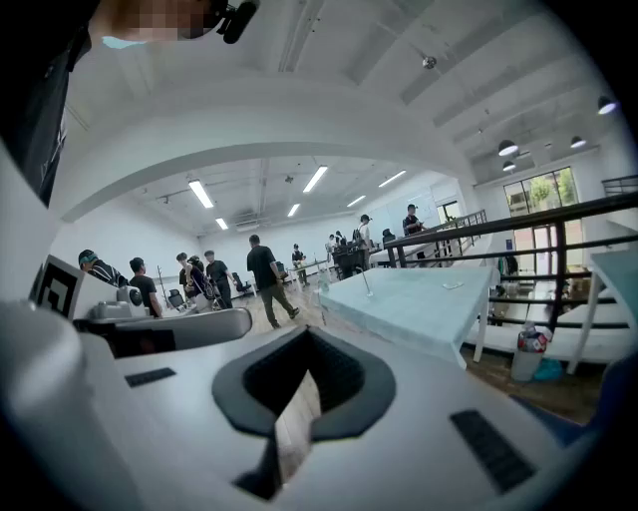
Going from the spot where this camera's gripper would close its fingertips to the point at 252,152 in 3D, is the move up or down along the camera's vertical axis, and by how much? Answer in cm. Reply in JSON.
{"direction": "up", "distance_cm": 95.9}

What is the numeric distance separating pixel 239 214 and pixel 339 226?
4171 mm

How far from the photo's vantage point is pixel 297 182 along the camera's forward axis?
4.595 m

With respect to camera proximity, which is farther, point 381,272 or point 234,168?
point 234,168

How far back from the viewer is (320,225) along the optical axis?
634.0 centimetres

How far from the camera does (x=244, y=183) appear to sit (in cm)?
355.9

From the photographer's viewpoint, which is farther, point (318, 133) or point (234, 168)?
point (234, 168)

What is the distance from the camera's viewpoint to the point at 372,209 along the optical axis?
5896 millimetres

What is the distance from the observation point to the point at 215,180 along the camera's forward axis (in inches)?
116.22

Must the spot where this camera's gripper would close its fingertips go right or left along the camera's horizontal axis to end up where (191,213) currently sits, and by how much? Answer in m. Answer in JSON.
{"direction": "left", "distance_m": 3.838}

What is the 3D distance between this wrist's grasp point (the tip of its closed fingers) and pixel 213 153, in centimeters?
146.7

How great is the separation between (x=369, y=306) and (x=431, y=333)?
16.31 inches

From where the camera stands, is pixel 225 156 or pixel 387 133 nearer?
pixel 225 156

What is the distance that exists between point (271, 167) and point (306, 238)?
3.280m

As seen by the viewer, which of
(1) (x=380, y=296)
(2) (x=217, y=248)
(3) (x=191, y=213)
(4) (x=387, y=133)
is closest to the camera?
(1) (x=380, y=296)

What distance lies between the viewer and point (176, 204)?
3.119 m

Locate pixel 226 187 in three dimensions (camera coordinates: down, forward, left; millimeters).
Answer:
(-1763, 3418, 2246)

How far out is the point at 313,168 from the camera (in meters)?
4.020

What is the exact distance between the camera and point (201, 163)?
100.7cm

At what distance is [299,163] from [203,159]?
3.157m

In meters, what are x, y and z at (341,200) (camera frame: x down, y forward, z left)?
(-2.401, 6.322, -1.241)

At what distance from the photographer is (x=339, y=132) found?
4.378 ft

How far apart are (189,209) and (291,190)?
131.91 inches

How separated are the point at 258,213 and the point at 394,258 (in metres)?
5.501

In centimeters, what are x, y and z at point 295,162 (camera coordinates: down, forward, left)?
(-240.6, 353.8, 45.5)

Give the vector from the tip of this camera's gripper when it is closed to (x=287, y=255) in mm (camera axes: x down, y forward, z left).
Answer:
(-3, 6035, 1047)

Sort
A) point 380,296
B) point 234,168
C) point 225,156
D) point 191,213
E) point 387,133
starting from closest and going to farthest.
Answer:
point 380,296, point 225,156, point 387,133, point 234,168, point 191,213
